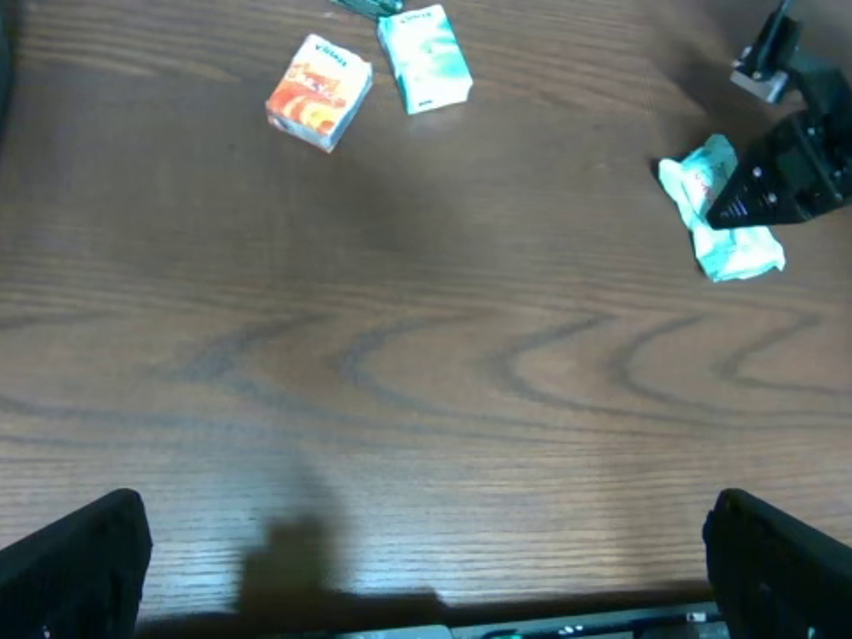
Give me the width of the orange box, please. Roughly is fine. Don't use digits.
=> Six centimetres
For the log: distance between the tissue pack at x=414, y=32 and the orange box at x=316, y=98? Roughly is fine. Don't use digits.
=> Ten centimetres
